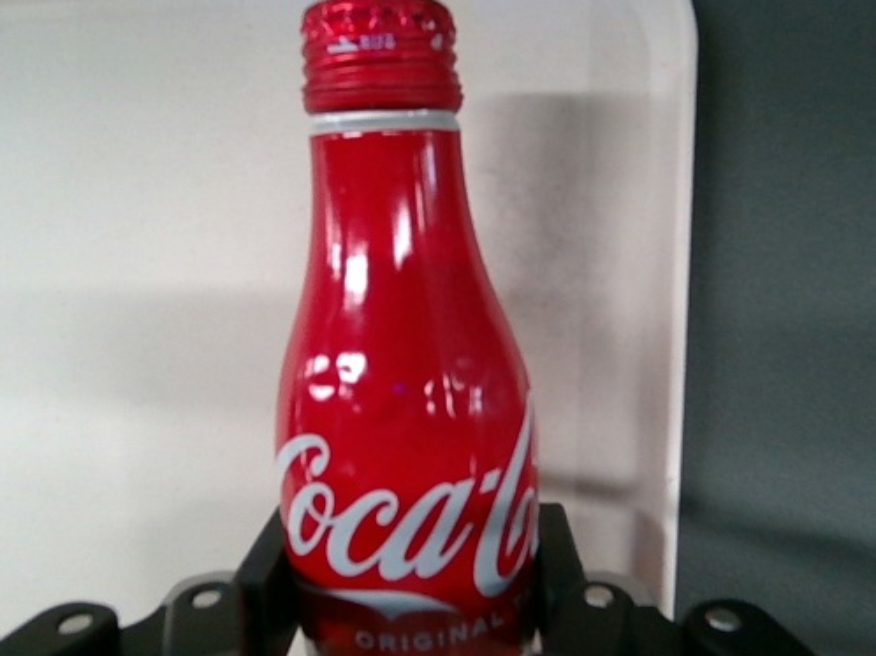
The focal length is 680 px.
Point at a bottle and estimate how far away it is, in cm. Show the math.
Location: (405, 452)
Edge pixels: (285, 359), (521, 359)
Span in the image = 521 - 285 = 236 px
Physical span ~ 4.0 cm
Distance = focal length * physical span / span in the image = 680 * 4.0 / 236 = 11.5 cm
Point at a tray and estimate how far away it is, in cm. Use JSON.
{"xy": [97, 189], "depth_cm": 21.0}
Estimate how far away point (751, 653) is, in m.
0.092
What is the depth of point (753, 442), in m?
0.175
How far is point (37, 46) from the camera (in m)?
0.212
